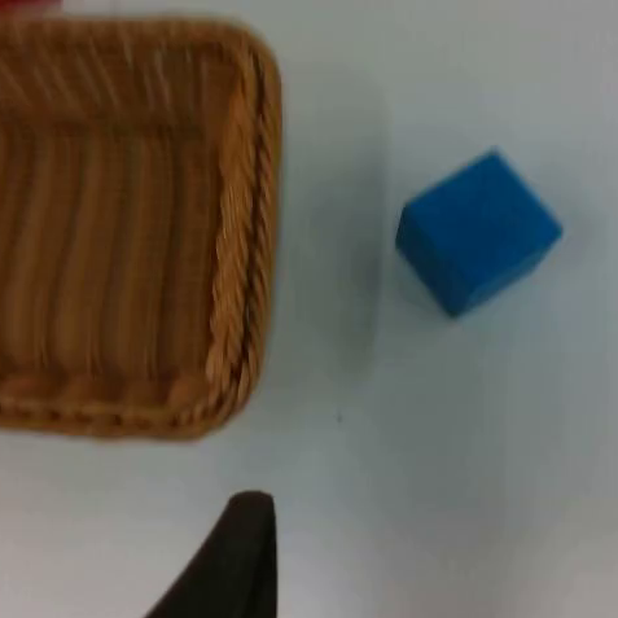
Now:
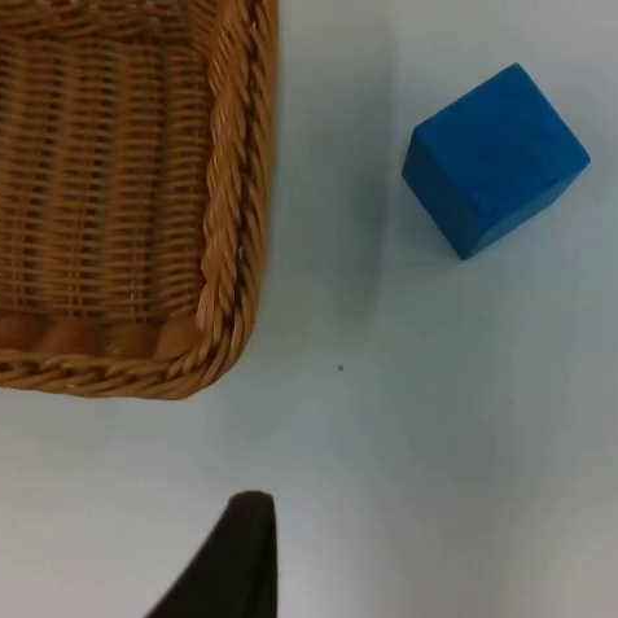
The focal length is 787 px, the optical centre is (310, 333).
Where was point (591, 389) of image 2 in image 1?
[577, 440]
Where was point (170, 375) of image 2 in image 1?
[182, 420]
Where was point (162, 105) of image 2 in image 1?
[176, 185]
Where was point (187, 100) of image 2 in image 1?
[198, 181]
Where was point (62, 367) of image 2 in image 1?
[81, 414]
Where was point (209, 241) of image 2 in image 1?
[217, 304]
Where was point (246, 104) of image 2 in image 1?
[253, 185]
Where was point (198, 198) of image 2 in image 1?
[208, 267]
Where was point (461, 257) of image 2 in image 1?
[451, 316]
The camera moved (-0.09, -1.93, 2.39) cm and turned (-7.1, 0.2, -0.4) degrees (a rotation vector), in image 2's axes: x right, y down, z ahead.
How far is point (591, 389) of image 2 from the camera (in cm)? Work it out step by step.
Same point in image 1: (577, 440)
Lens distortion: small
With the camera's turn undone = (577, 440) rotated by (7.1, -0.2, 0.4) degrees = (571, 344)
Disparity in y = 344 - 389 = -45 px
Pixels from centre = 344 - 333 = 11 px
Depth = (focal length · move down - pixels from centre · move ahead) / disparity = (787 · (-1.93) - 11 · 2.39) / (-45) = (-1518.91 - 26.29) / (-45) = -1545.2 / (-45) = 34.3 cm
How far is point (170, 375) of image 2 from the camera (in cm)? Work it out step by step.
Same point in image 1: (182, 420)
Lens distortion: small
With the camera's turn undone = (182, 420) rotated by (7.1, -0.2, 0.4) degrees = (180, 321)
Disparity in y = 321 - 375 = -54 px
Pixels from centre = 321 - 333 = -12 px
Depth = (focal length · move down - pixels from centre · move ahead) / disparity = (787 · (-1.93) - (-12) · 2.39) / (-54) = (-1518.91 - (-28.68)) / (-54) = -1490.23 / (-54) = 27.6 cm
